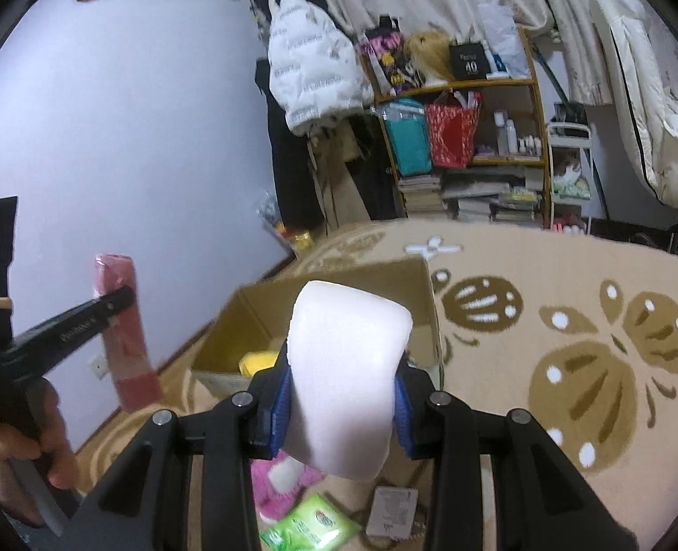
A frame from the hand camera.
> How far does the round soft cushion at (349,373) lie from the point of view of this shot? Use centimeters. Just the number.
9.5
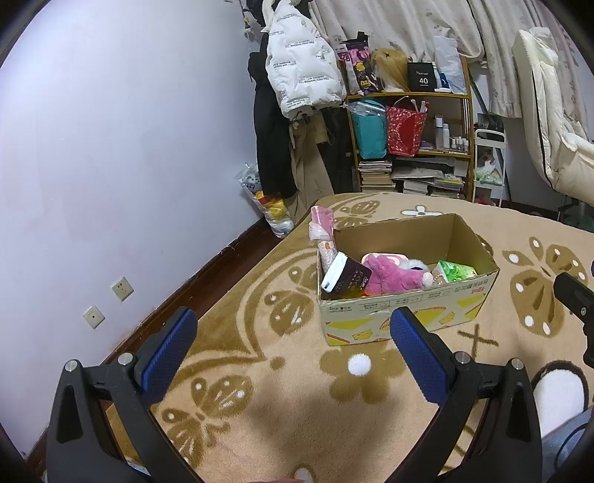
> How far does the rug at (260,389) lie from the point of view of this shot? Use centimeters. Just the number.
26.6
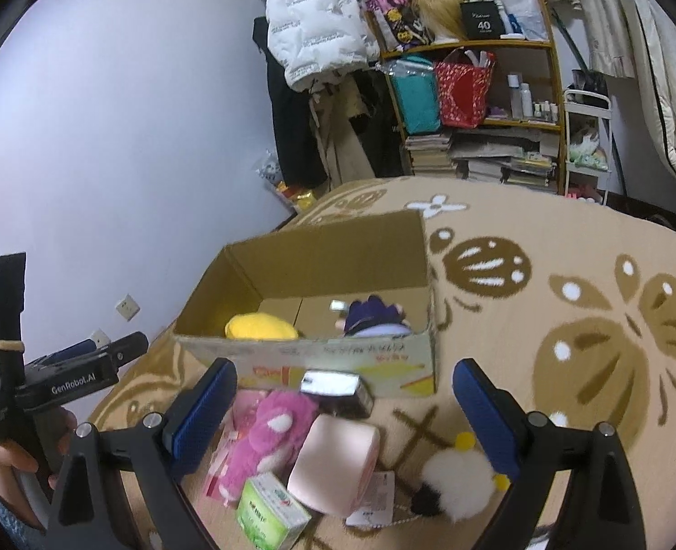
> How far does point (212,164) lie from the point of view of this shot? Use centimeters. Just the number.
110.5
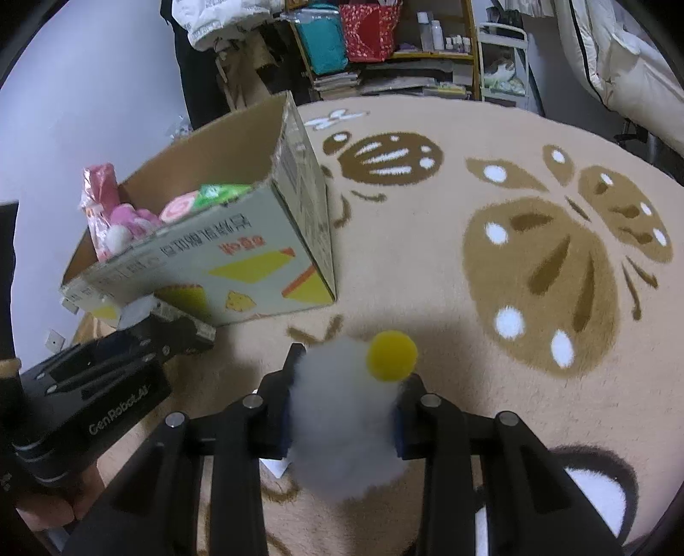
> How far does the rug at (470,300) lie from the point of view of this shot? Use centimeters. Just the number.
16.9
